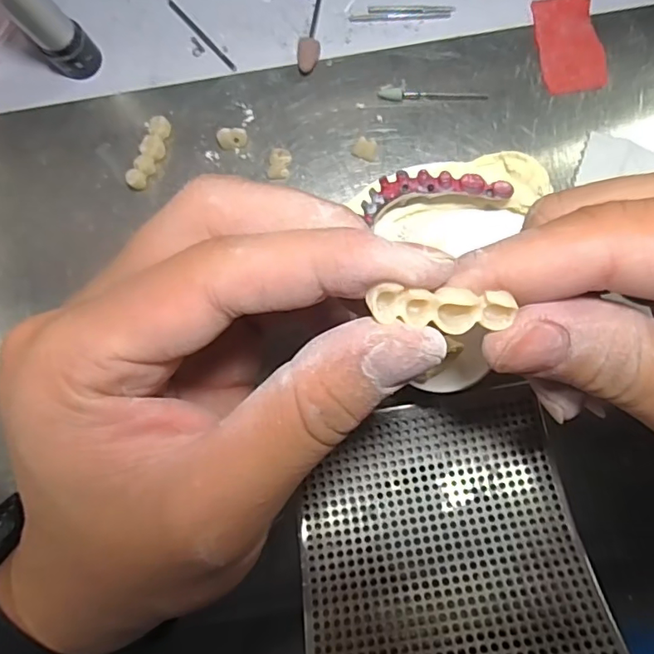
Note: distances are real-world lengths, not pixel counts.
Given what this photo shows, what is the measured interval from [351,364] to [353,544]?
0.369 feet

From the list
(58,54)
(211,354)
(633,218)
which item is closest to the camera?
(633,218)

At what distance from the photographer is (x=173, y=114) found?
0.23m

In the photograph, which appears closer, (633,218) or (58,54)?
(633,218)

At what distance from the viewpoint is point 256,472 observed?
114mm

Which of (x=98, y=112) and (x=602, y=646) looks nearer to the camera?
(x=602, y=646)

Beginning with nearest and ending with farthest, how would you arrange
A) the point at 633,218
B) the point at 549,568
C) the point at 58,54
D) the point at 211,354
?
the point at 633,218, the point at 211,354, the point at 549,568, the point at 58,54

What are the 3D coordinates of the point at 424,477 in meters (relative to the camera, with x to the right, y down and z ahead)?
(0.037, 0.056, 0.204)

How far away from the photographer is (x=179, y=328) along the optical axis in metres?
0.11

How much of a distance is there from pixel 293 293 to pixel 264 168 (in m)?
0.13

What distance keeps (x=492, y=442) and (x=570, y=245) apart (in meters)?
0.12

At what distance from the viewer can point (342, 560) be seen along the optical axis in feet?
0.65

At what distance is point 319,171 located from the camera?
223 mm

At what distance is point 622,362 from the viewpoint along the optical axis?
111 millimetres

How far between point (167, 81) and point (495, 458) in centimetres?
21.1

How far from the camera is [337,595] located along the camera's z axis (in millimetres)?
191

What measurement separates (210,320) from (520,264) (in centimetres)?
6.5

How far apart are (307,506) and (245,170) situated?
0.454 feet

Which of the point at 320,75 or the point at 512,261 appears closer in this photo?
the point at 512,261

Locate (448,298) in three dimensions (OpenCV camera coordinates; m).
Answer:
(0.026, -0.006, 0.110)

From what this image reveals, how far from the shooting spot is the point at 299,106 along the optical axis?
0.23 m

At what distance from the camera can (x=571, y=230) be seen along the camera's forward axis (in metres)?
0.11

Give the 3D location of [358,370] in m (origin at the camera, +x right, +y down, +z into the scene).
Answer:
(0.007, 0.009, 0.112)
